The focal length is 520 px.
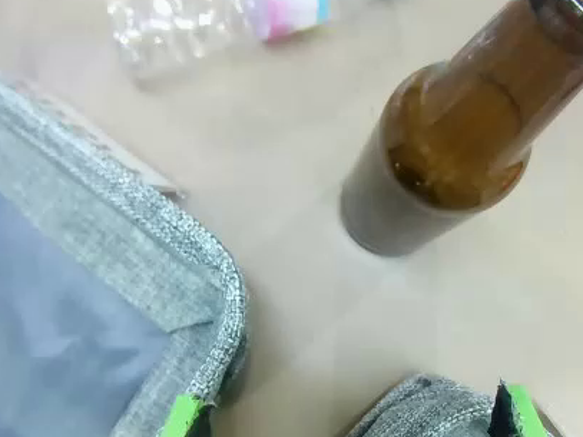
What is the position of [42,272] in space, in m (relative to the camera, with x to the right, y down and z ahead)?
(-0.131, 0.026, 0.252)

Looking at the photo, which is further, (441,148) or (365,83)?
(365,83)

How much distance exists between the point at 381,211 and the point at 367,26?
0.459 ft

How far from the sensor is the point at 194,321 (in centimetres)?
24.1

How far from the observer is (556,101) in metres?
0.124

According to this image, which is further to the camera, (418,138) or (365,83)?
(365,83)

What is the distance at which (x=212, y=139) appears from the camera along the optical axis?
276 mm

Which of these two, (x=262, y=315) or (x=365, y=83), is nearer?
(x=262, y=315)

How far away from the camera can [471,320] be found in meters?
0.264

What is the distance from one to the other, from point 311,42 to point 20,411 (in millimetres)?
259

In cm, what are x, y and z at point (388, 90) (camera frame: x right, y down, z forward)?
(5.4, -7.3, 28.8)

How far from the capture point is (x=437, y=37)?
11.72 inches

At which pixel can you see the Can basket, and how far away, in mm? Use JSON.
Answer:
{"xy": [408, 411], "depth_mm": 189}

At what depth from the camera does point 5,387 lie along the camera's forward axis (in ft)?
0.782

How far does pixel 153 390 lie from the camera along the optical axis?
0.240 meters

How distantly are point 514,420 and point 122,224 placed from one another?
0.199 metres

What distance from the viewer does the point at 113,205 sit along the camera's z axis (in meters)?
0.187

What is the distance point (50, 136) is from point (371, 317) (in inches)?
6.87

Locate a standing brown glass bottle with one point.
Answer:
(480, 125)
